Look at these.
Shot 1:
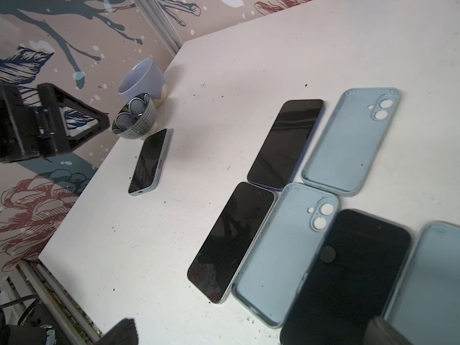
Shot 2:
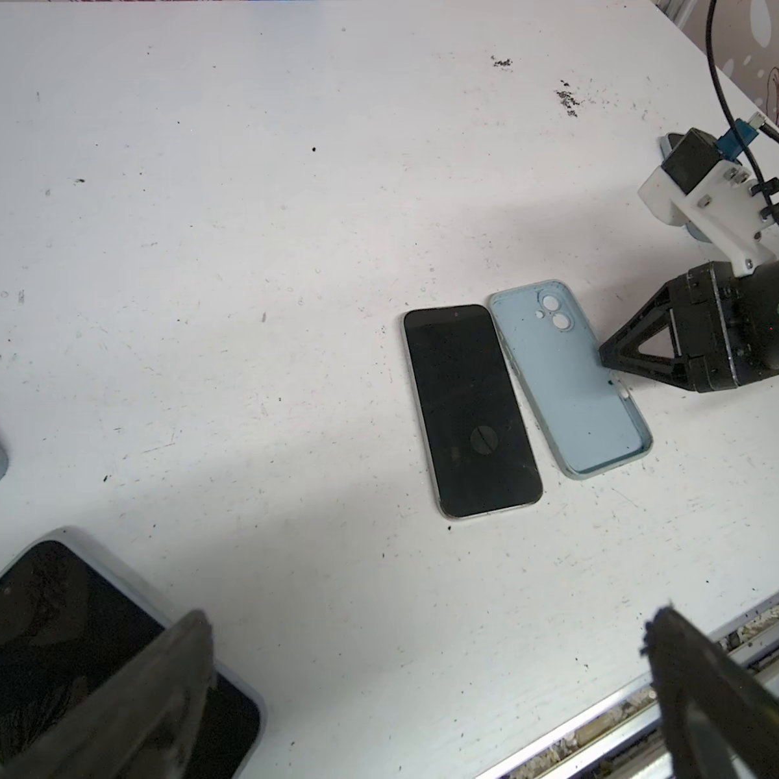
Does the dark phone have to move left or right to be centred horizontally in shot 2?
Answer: Right
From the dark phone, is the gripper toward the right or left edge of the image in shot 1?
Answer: Left
